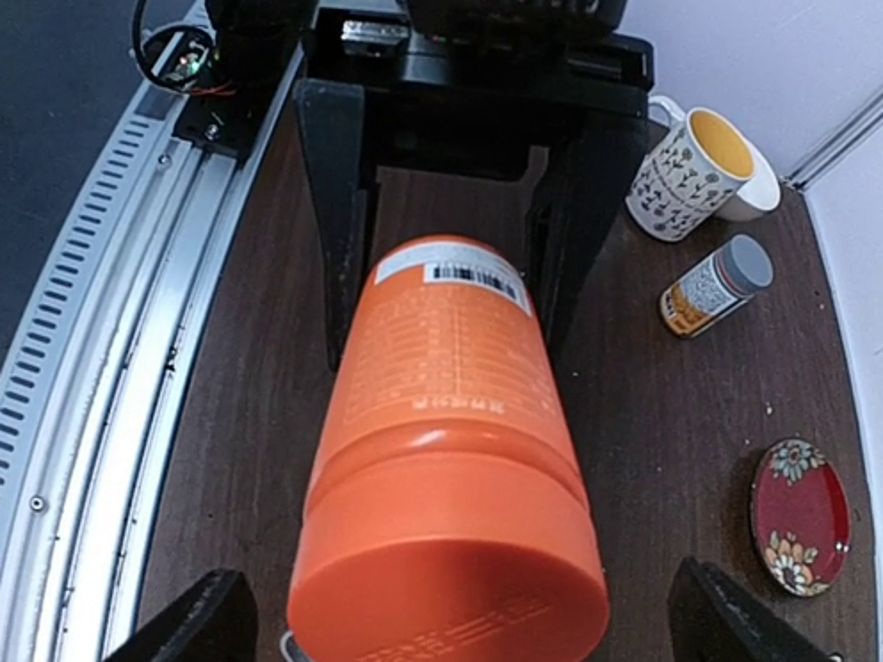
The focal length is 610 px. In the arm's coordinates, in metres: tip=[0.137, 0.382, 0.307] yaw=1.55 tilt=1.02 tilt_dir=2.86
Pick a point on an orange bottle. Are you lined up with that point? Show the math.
Orange bottle: pixel (447, 584)
Spot straight below the gripper: (463, 605)
Error right in the image ≈ -0.010 m
Error up in the image ≈ 0.002 m
Image right, in the arm's axes = (cos(yaw), sin(yaw)) = (cos(1.55), sin(1.55)) = (0.021, 1.000)
Image up, in the arm's axes = (-sin(yaw), cos(yaw)) = (-1.000, 0.021)
Move = error right × image right + error up × image up = -0.010 × (0.021, 1.000) + 0.002 × (-1.000, 0.021) = (-0.002, -0.010) m
New position = tip + move = (0.137, 0.382) + (-0.002, -0.010) = (0.135, 0.372) m
Length of the move = √((-0.002)² + (-0.010)²) = 0.010 m
Lined up (within 0.02 m)? 0.010 < 0.02, so yes
